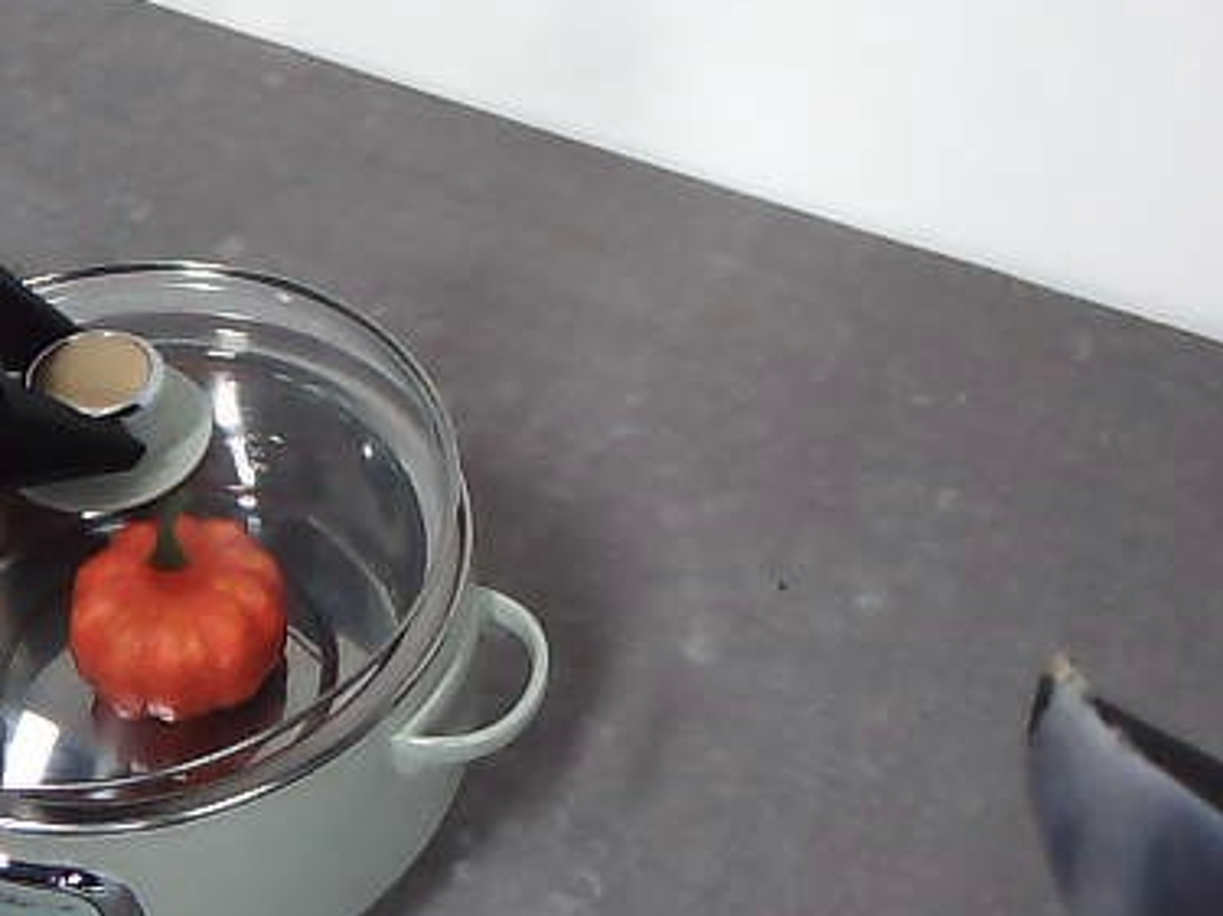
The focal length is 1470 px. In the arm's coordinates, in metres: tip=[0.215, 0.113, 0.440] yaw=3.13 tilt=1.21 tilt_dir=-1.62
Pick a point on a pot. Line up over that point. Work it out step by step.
Pot: pixel (269, 875)
Going straight down, the gripper lands: below the picture
Offset right in the picture ≈ -0.048 m
Offset up in the picture ≈ 0.176 m
Picture right, in the arm's axes = (cos(yaw), sin(yaw)) = (cos(3.13), sin(3.13)) = (-1.000, 0.012)
Picture up, in the arm's axes = (-sin(yaw), cos(yaw)) = (-0.012, -1.000)
Move = offset right × picture right + offset up × picture up = -0.048 × (-1.000, 0.012) + 0.176 × (-0.012, -1.000) = (0.046, -0.177) m
Target = tip + move = (0.215, 0.113) + (0.046, -0.177) = (0.261, -0.064) m
Length of the move = √(0.046² + (-0.177)²) = 0.183 m
Lined up to begin with (within 0.02 m)? 0.183 ≥ 0.02, so no
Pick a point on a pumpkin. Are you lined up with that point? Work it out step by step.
Pumpkin: pixel (177, 614)
Going straight down, the gripper lands: below the picture
Offset right in the picture ≈ -0.094 m
Offset up in the picture ≈ 0.271 m
Picture right, in the arm's axes = (cos(yaw), sin(yaw)) = (cos(3.13), sin(3.13)) = (-1.000, 0.012)
Picture up, in the arm's axes = (-sin(yaw), cos(yaw)) = (-0.012, -1.000)
Move = offset right × picture right + offset up × picture up = -0.094 × (-1.000, 0.012) + 0.271 × (-0.012, -1.000) = (0.091, -0.272) m
Target = tip + move = (0.215, 0.113) + (0.091, -0.272) = (0.306, -0.159) m
Length of the move = √(0.091² + (-0.272)²) = 0.287 m
Lined up (within 0.02 m)? 0.287 ≥ 0.02, so no
